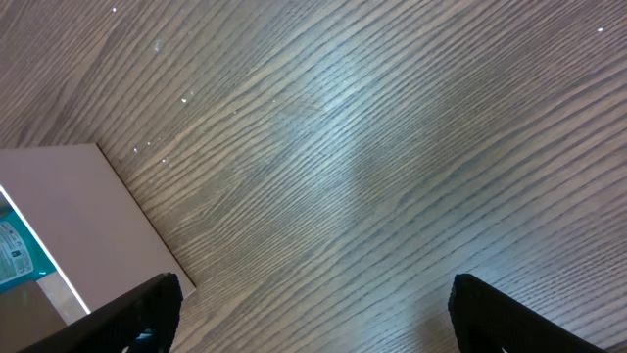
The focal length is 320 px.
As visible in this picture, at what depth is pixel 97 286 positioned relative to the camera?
243mm

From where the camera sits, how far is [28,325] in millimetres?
347

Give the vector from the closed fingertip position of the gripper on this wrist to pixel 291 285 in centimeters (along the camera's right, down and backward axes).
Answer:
(-1.8, 7.2, -21.1)

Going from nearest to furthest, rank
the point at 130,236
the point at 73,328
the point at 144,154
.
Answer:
1. the point at 73,328
2. the point at 130,236
3. the point at 144,154

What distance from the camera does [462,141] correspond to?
0.252 m

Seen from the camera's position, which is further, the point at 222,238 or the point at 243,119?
the point at 222,238

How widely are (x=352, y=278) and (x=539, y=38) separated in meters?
0.241

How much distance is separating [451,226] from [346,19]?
19.1cm

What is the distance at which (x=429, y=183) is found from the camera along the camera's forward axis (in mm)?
263

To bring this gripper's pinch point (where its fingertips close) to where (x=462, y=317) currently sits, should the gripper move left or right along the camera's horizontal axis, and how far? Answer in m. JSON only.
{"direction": "right", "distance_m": 0.042}

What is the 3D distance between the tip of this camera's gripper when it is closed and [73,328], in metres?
0.057

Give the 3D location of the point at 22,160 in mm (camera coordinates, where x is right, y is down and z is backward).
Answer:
(-231, -12, -252)

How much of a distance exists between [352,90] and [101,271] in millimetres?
251

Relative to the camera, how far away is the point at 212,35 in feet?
0.928

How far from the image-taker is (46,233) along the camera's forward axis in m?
0.234

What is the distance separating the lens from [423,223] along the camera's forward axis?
26.9cm

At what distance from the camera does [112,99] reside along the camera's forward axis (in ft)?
1.036

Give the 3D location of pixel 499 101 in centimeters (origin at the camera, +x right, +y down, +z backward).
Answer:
(14.5, -5.7, -24.2)

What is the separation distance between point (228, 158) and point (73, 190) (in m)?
0.135

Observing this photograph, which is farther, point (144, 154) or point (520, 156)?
point (144, 154)

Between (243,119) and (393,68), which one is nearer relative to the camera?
(393,68)

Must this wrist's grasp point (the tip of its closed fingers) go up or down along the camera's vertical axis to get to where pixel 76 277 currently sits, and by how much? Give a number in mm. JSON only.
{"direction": "down", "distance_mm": 42}

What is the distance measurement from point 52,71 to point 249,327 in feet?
1.095

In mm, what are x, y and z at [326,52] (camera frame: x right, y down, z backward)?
(13, -102, -264)

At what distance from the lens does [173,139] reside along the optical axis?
308 millimetres

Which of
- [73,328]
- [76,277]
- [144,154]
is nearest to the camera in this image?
[73,328]

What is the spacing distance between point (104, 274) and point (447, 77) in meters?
0.314
